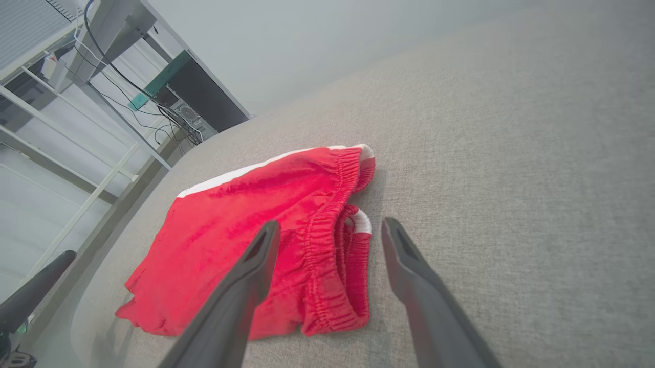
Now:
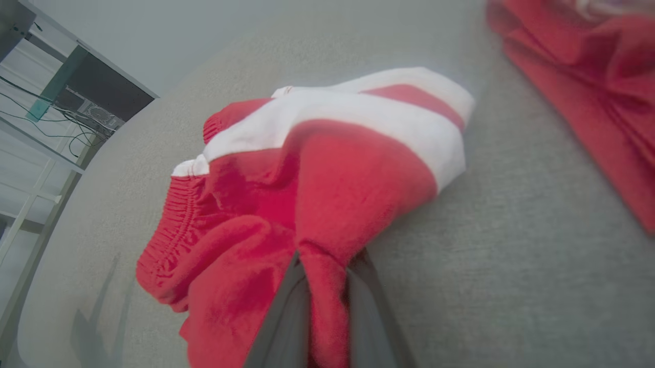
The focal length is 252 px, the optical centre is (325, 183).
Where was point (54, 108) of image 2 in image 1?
[152, 102]
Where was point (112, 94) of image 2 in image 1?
[202, 98]
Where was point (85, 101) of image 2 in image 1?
[179, 100]
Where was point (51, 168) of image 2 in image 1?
[135, 150]
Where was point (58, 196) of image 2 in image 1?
[135, 175]
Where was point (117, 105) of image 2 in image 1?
[206, 109]
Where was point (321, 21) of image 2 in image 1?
[479, 91]
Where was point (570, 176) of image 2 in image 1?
out of view
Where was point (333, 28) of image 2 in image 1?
[501, 106]
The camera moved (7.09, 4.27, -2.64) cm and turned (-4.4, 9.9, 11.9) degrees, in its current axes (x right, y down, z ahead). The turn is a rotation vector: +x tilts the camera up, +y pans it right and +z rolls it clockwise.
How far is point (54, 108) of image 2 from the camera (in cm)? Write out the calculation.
Match in image 1: (152, 102)
Lens distortion: too large to triangulate
Estimated depth: about 93.3 cm
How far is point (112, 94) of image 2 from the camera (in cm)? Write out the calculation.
Match in image 1: (202, 98)
Lens distortion: small
With the camera's turn undone = (202, 98) rotated by (4.4, -9.9, -11.9) degrees = (118, 101)
Parallax in y = 101 - 94 = 7 px, too small to triangulate
Estimated depth: about 105.5 cm
